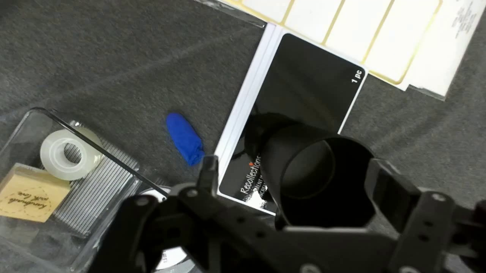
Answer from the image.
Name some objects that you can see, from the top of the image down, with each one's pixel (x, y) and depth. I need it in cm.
- blue fabric finger cot: [185, 138]; 30.9 cm
- white round roll: [53, 158]; 28.8 cm
- black cylindrical cup: [314, 176]; 30.5 cm
- clear plastic bin: [68, 241]; 32.0 cm

